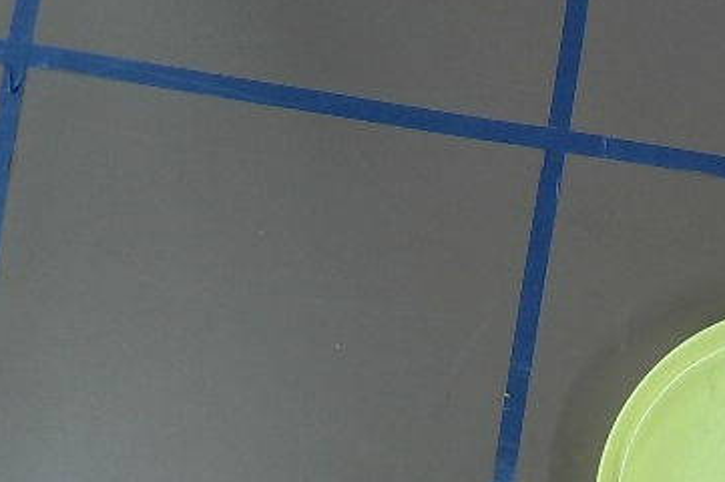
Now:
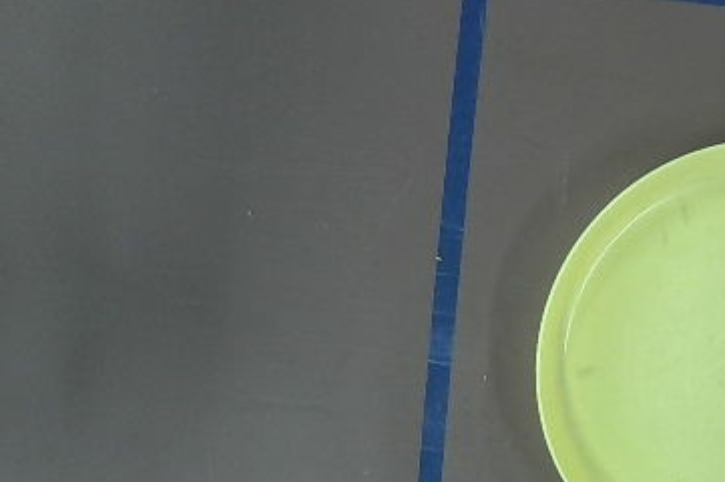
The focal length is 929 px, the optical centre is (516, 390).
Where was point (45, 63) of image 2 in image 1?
[164, 204]
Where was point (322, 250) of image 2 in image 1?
[401, 382]
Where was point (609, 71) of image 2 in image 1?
[668, 237]
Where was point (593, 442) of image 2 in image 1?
out of view
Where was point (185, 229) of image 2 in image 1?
[277, 358]
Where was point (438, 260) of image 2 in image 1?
[506, 396]
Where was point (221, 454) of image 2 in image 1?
out of view
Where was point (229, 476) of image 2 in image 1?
out of view
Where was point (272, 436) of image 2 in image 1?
out of view
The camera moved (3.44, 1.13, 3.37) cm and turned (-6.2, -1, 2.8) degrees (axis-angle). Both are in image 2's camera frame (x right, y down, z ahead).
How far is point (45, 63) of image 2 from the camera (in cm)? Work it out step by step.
Match in image 1: (164, 204)
Lens distortion: small
Without the rotation = (164, 204) rotated by (6.2, 1, -2.8) degrees = (162, 116)
Shift in x = 162 − 45 = 117 px
Pixels from centre = 162 − 516 = -354 px
Depth = (focal length × move right − pixels from centre × move ahead) / shift = (929 × 3.44 − (-354) × 3.37) / 117 = (3195.76 − (-1192.98)) / 117 = 4388.74 / 117 = 37.5 cm
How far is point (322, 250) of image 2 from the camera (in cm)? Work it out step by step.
Match in image 1: (401, 382)
Lens distortion: small
Without the rotation = (401, 382) rotated by (6.2, 1, -2.8) degrees = (414, 286)
Shift in x = 414 − 322 = 92 px
Pixels from centre = 414 − 516 = -102 px
Depth = (focal length × move right − pixels from centre × move ahead) / shift = (929 × 3.44 − (-102) × 3.37) / 92 = (3195.76 − (-343.74)) / 92 = 3539.5 / 92 = 38.5 cm
